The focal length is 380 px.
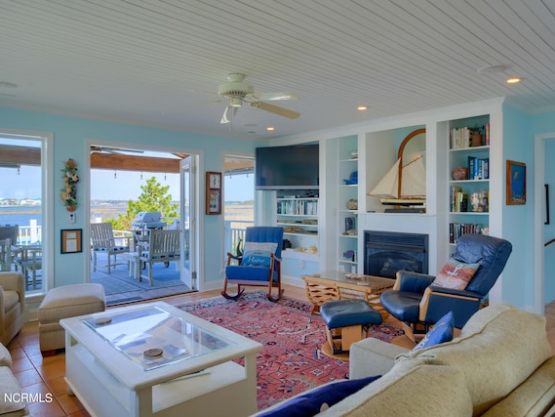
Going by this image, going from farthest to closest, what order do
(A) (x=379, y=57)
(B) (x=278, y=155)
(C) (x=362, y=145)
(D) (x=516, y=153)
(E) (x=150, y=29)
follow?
1. (B) (x=278, y=155)
2. (C) (x=362, y=145)
3. (D) (x=516, y=153)
4. (A) (x=379, y=57)
5. (E) (x=150, y=29)

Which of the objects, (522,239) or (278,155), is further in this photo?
(278,155)

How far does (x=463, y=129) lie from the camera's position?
451 centimetres

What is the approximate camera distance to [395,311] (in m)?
3.32

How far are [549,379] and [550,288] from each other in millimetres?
4951

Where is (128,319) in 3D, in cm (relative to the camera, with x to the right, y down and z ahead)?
(-111, 83, 282)

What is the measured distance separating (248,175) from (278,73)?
4.15 meters

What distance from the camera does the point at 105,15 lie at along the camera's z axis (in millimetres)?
2212

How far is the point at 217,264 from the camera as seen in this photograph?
6.01m

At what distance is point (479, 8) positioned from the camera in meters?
2.16

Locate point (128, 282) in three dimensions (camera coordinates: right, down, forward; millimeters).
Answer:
(-2526, 1255, 6411)

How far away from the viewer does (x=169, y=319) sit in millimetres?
2835

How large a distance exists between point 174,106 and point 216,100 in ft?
1.94

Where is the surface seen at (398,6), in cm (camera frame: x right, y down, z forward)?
(68, -114, 214)

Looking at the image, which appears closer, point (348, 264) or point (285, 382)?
point (285, 382)

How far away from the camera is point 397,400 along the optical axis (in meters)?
0.84

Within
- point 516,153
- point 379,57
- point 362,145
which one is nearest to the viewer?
point 379,57

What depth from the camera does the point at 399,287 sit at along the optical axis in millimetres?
3894

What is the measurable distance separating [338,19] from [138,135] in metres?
3.70

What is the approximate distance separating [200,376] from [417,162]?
4.04 metres

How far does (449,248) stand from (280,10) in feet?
12.1

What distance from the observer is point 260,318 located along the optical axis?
14.1 ft

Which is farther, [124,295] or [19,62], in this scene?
[124,295]
